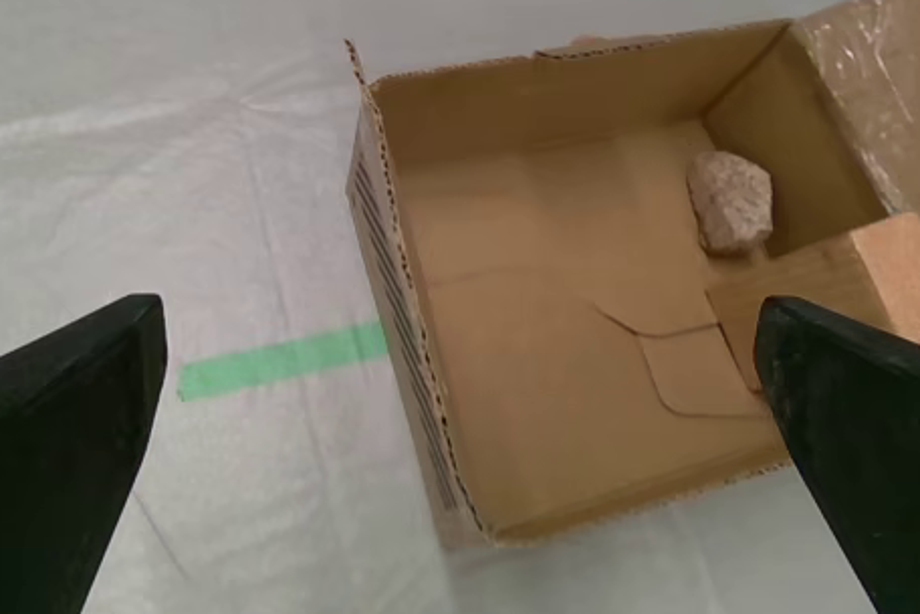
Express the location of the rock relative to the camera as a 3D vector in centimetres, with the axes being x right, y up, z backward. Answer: (19.2, 0.7, -44.4)
